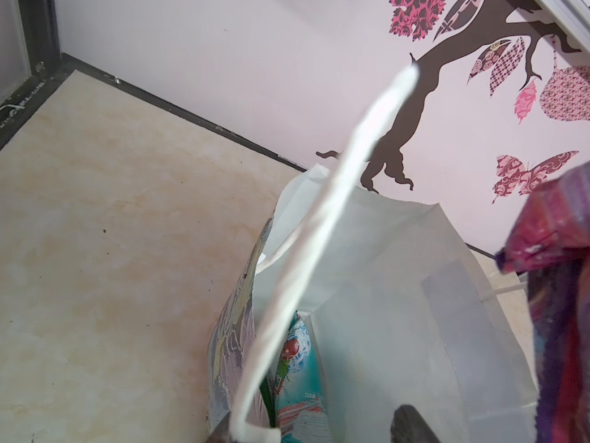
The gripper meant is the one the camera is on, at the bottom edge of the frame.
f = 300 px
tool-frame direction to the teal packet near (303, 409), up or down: down
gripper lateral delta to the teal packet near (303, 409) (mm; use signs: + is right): -12
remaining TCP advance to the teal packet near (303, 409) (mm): 141
